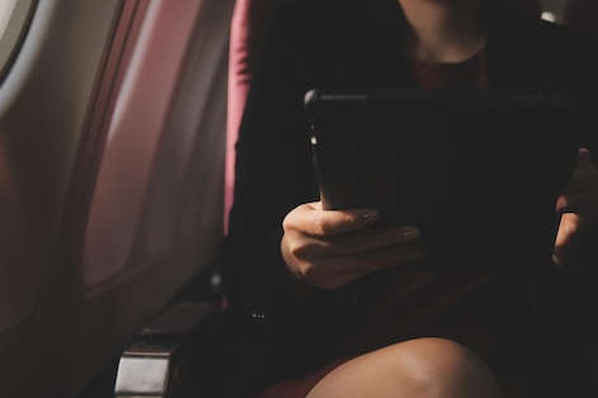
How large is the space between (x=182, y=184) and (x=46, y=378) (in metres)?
1.47

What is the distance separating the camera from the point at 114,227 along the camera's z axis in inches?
88.0

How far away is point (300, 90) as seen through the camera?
1198mm

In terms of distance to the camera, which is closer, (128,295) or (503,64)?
(503,64)

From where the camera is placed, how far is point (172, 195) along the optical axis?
294cm

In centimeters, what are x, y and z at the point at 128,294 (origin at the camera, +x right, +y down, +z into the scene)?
(-54, 30, 239)

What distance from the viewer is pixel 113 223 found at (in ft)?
7.27

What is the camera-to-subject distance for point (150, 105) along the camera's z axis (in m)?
2.42

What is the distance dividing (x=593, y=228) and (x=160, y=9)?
1.48 m

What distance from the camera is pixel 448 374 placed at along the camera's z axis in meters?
0.85

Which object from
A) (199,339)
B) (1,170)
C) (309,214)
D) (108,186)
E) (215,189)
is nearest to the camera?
(309,214)

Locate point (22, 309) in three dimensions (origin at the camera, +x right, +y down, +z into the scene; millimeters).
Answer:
(-547, 220, 1502)

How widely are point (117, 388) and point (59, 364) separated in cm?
88

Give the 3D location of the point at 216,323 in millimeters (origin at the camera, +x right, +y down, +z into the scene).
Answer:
(-124, 189, 1133)

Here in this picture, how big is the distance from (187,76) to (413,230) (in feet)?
6.46

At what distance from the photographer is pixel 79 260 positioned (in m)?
1.85

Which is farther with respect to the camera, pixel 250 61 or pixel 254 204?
pixel 250 61

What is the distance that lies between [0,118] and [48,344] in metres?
0.54

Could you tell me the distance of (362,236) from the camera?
86 cm

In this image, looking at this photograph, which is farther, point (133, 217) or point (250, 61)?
point (133, 217)

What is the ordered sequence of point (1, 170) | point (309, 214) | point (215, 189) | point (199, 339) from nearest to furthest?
point (309, 214), point (199, 339), point (1, 170), point (215, 189)

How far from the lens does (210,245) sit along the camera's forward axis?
409 centimetres

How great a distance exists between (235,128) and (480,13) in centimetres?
49
